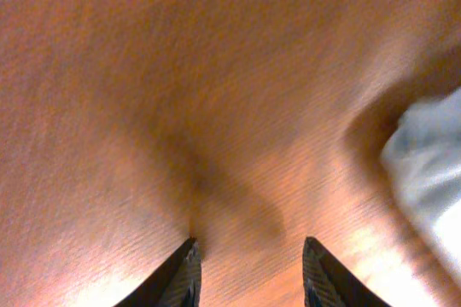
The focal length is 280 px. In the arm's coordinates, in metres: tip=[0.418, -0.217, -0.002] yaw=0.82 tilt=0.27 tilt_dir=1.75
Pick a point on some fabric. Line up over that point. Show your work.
Fabric: at (454, 152)
Spot straight below the gripper: (249, 244)
Offset right in the image ≈ 0.074 m
Offset up in the image ≈ 0.034 m
Image right, in the arm's axes = (cos(yaw), sin(yaw)) = (cos(0.82), sin(0.82)) = (0.682, 0.731)
Image up, in the arm's axes = (-sin(yaw), cos(yaw)) = (-0.731, 0.682)
Move = offset right · image right + offset up · image up = 0.074 · (0.682, 0.731) + 0.034 · (-0.731, 0.682) = (0.026, 0.077) m
Target = tip + move = (0.418, -0.217) + (0.026, 0.077) = (0.444, -0.140) m
Distance to move = √(0.026² + 0.077²) = 0.081 m
Lined up before the move (within 0.02 m)? 0.081 ≥ 0.02, so no
